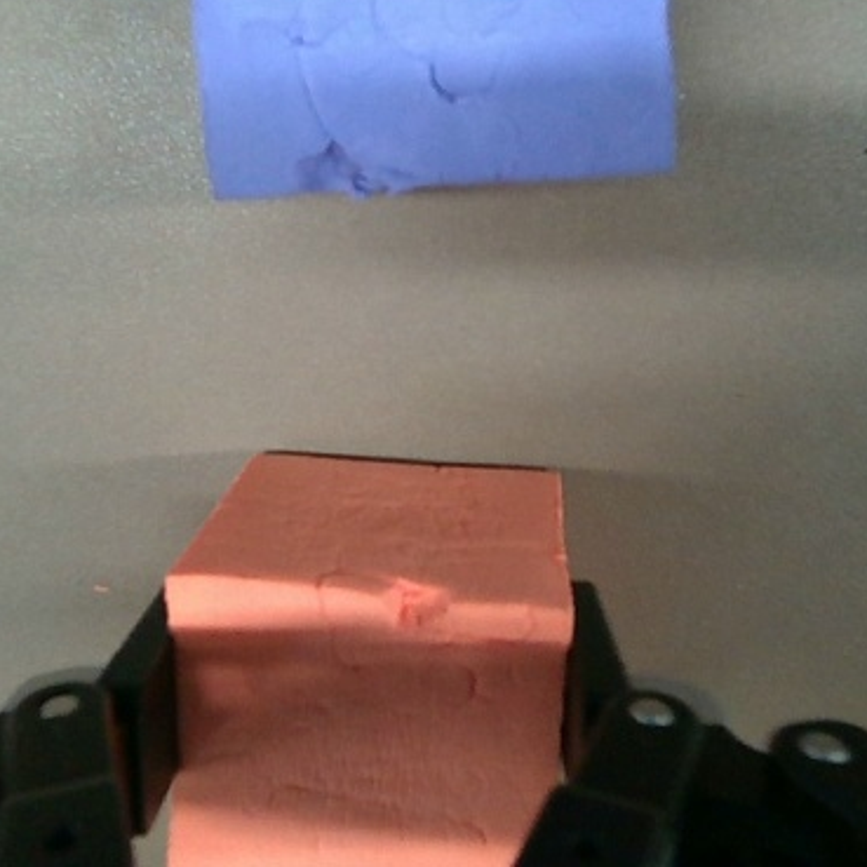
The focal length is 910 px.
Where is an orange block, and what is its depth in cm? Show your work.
Position in the image: (370, 609)
Endpoints: (179, 660), (562, 660)
Apparent span = 562 - 179 = 383 px
Actual span: about 5.7 cm
Depth = focal length * actual span / apparent span = 910 * 5.7 / 383 = 13.5 cm
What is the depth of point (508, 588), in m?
0.137
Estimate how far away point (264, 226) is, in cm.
17.8
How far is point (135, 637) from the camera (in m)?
0.136
